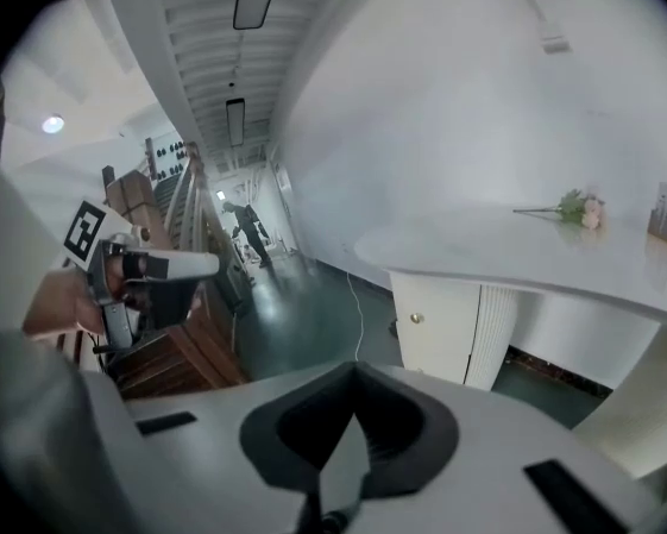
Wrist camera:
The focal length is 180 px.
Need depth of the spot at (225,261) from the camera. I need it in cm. 201.3 centimetres
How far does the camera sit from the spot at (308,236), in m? 2.992 metres
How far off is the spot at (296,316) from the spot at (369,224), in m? 1.105 metres
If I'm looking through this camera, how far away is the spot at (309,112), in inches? 57.5 inches
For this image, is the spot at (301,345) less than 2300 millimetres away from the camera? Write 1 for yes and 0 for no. 1
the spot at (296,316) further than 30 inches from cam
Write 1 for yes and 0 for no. 1
